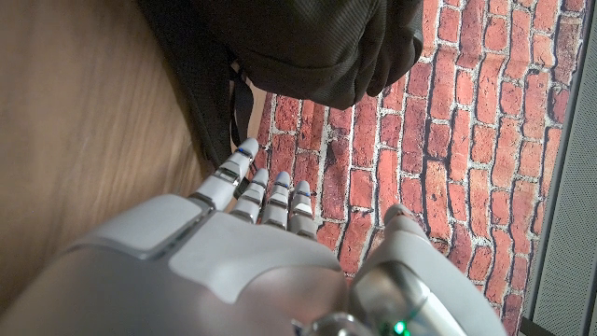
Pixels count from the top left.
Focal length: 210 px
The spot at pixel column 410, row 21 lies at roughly 147 millimeters from the camera.
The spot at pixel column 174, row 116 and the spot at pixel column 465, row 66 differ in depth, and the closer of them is the spot at pixel column 174, row 116.
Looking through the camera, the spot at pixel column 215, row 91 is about 180 millimeters away.
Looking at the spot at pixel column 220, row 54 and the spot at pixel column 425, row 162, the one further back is the spot at pixel column 425, row 162.
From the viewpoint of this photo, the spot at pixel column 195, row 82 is 153 millimeters away.
